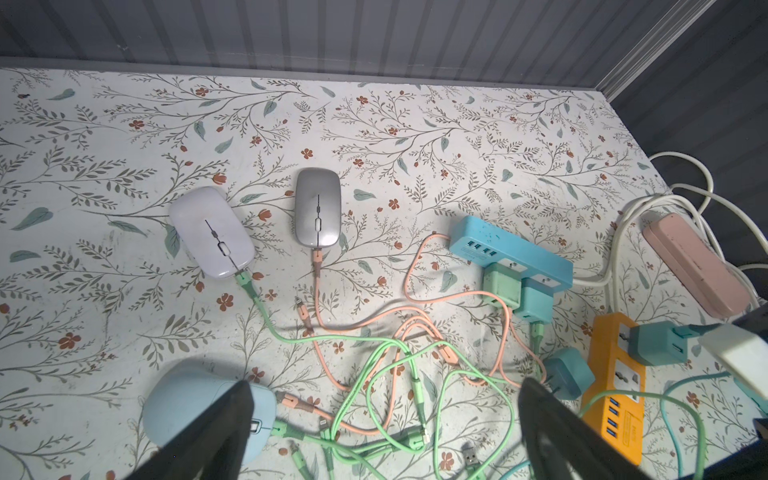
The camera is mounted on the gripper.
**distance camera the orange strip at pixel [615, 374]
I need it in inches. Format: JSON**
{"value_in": 12.6}

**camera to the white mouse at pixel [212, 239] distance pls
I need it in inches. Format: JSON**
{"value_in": 11.3}

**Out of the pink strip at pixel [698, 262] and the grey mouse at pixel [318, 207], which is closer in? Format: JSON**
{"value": "grey mouse"}

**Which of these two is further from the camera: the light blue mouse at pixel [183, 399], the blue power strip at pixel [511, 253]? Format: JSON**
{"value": "blue power strip"}

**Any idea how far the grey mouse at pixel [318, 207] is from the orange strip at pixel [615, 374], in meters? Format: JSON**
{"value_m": 0.401}

